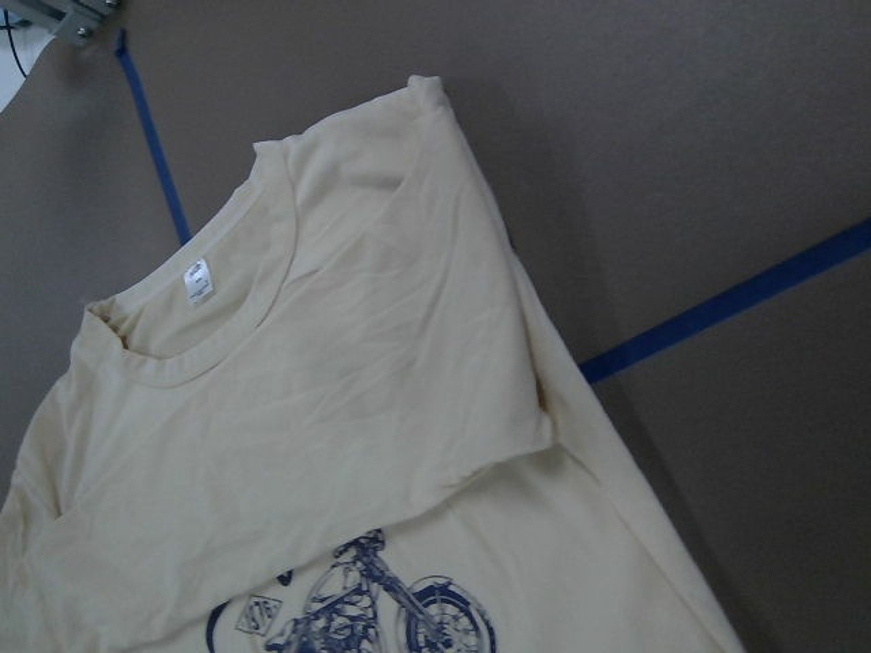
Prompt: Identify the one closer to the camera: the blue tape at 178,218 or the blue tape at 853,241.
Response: the blue tape at 853,241

